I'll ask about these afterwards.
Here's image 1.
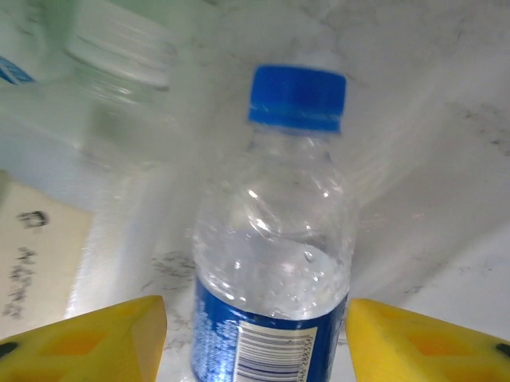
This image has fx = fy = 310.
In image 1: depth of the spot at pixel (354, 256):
144 millimetres.
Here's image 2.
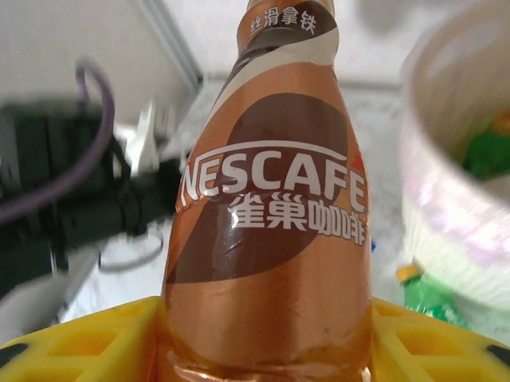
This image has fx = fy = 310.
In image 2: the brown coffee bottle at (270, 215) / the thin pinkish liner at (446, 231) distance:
216 millimetres.
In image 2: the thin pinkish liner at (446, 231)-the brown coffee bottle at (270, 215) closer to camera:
The brown coffee bottle.
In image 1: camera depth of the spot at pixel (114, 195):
151 millimetres.
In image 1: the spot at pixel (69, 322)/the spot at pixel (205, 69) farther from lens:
The spot at pixel (205, 69).
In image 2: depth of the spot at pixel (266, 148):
71 millimetres.
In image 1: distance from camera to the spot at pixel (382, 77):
120 millimetres.
